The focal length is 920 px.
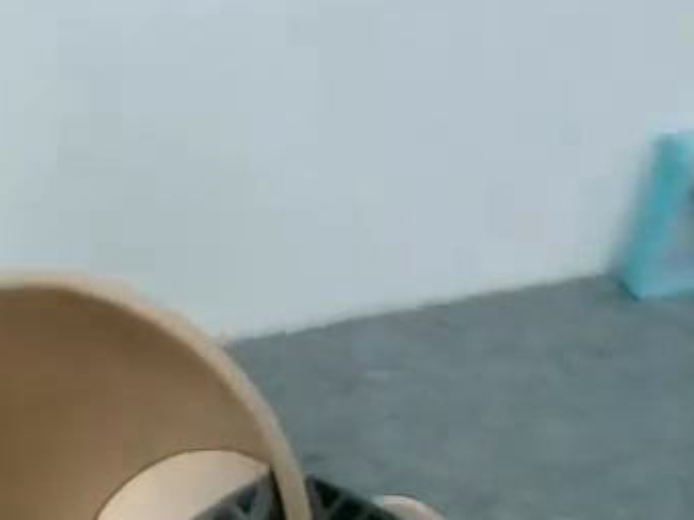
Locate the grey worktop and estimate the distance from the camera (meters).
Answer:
(586, 425), 0.558 meters

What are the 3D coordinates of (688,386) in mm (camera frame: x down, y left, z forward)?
(83, -225, 595)

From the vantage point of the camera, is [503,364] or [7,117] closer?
[7,117]

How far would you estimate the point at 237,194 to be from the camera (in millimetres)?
513

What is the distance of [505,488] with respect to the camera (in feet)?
1.692

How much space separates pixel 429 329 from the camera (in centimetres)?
59.7

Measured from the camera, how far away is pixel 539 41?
1.730ft

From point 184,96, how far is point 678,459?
35.6 cm

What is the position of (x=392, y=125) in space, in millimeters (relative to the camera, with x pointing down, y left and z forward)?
(-74, -26, 524)

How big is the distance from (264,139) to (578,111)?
201 millimetres

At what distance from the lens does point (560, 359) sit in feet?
1.948

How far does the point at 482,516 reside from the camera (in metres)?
0.500

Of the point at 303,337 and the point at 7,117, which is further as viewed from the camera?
the point at 303,337

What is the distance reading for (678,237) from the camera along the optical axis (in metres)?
0.664

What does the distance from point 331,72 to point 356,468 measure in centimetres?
21.5

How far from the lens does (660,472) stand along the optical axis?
0.540 metres

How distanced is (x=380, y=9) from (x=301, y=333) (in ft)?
0.670
